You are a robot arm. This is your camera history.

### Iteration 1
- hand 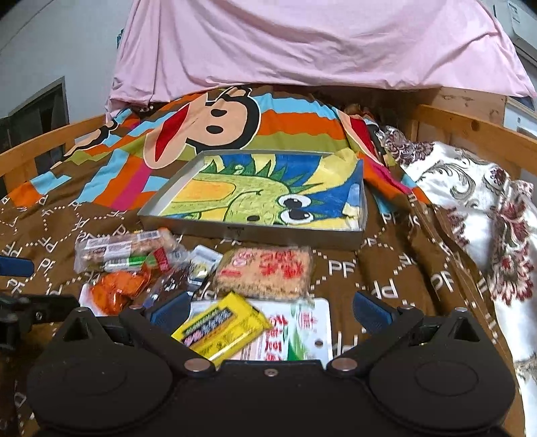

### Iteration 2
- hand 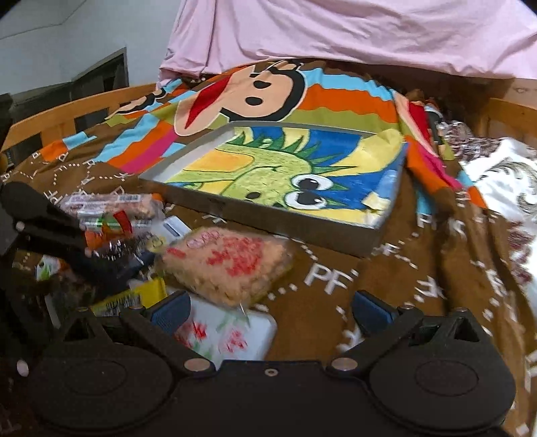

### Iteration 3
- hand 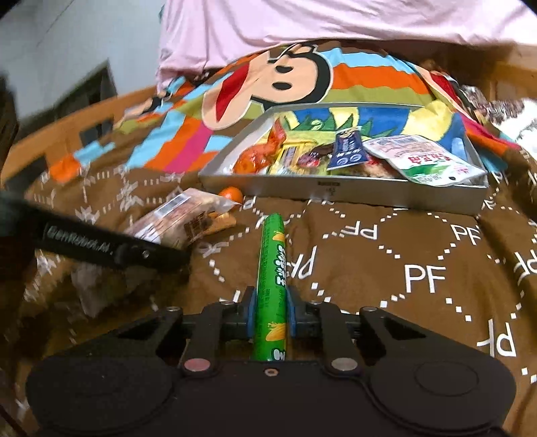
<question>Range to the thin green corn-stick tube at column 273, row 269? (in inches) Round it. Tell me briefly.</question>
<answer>6 inches from the camera.</answer>
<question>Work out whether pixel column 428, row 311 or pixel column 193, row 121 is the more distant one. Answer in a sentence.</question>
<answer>Pixel column 193, row 121 lies farther out.</answer>
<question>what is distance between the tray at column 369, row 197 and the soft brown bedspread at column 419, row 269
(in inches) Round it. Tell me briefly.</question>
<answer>About 4 inches apart.</answer>
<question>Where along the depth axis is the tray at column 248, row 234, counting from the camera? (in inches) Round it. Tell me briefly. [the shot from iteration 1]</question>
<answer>Around 13 inches.</answer>
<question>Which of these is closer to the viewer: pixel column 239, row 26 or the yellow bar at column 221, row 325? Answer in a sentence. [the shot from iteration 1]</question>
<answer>The yellow bar at column 221, row 325 is nearer the lens.</answer>
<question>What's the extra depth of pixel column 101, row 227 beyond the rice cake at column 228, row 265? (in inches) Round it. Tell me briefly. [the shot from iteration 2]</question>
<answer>About 2 inches.</answer>
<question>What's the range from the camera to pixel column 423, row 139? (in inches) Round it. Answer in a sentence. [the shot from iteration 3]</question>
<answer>It's about 11 inches away.</answer>
